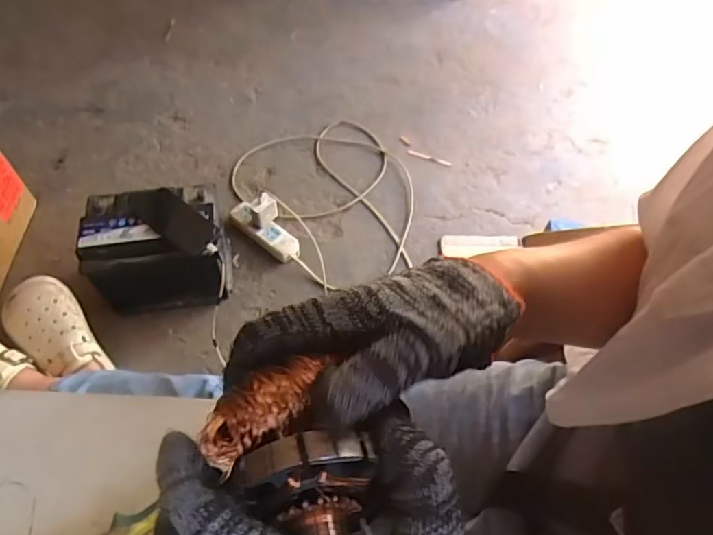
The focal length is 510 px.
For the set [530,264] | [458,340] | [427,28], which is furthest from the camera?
[427,28]

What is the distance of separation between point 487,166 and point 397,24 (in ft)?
1.80

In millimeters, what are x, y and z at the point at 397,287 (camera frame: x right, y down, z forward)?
(19, 9, 236)

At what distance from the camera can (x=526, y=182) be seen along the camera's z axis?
1202 mm

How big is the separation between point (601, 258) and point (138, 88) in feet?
4.57

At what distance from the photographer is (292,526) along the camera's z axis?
0.20 meters

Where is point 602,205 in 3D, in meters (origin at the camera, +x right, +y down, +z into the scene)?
(0.561, -0.141, 1.163)

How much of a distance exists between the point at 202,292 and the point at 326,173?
0.41 meters

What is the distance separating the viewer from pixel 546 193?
118.3 cm

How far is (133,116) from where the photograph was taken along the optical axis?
1.31 metres

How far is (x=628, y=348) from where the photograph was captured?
29.9cm

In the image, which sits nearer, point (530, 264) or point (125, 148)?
point (530, 264)

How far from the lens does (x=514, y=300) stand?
25.0cm

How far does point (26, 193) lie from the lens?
1087mm

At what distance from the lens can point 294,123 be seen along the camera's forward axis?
4.126ft

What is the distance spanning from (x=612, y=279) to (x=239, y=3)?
1.56 meters

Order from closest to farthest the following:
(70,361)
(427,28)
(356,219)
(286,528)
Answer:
1. (286,528)
2. (70,361)
3. (356,219)
4. (427,28)

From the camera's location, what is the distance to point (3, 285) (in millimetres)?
1019

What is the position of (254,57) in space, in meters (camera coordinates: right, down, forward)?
(-0.284, -0.580, 1.414)

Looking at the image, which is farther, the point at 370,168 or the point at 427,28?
the point at 427,28

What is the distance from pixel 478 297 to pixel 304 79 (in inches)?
50.82

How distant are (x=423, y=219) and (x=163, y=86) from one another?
31.80 inches

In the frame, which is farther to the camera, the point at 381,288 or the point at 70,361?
the point at 70,361
